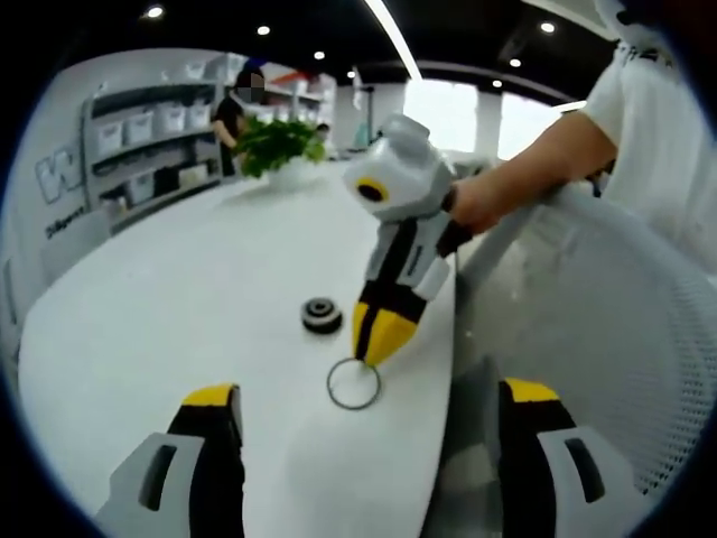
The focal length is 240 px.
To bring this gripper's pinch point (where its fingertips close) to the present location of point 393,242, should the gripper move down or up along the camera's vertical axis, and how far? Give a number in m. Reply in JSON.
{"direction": "up", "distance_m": 0.087}

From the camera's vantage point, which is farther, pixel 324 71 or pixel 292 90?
pixel 324 71

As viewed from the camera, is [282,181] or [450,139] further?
[450,139]

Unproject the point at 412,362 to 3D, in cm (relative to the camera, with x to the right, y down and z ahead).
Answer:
(4.5, 8.3, 21.0)

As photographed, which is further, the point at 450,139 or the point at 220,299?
the point at 450,139

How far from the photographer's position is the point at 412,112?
3.867 m

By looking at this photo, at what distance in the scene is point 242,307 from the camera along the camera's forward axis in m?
0.268

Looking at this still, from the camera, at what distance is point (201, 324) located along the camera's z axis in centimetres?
23.6

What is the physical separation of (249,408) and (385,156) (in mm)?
227

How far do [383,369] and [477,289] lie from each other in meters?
0.184

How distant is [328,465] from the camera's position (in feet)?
0.415

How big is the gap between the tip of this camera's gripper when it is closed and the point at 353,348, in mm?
84

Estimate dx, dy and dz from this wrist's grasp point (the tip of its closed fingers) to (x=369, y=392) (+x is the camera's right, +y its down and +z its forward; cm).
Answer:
(0.0, 4.1, 6.7)

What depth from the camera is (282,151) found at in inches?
27.85

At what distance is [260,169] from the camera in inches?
29.32

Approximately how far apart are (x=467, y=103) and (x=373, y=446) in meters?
5.177

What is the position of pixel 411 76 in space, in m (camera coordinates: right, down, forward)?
(0.943, -3.984, 3.500)

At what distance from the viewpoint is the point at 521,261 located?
23.7cm

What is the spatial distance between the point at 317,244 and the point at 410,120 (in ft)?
0.985

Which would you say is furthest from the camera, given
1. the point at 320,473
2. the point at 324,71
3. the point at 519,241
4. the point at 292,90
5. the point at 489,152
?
the point at 489,152

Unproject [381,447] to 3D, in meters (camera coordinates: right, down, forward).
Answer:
(0.012, 0.127, 0.140)

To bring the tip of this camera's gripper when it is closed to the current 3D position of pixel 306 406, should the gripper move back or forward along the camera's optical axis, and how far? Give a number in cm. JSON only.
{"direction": "forward", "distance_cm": 5.3}

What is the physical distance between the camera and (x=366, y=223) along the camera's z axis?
20.01 inches

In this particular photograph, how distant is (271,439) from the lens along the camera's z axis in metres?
0.139

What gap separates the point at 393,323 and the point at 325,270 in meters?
0.196

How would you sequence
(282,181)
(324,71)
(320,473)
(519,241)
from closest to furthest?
1. (320,473)
2. (519,241)
3. (282,181)
4. (324,71)

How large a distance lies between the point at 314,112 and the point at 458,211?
4215 millimetres
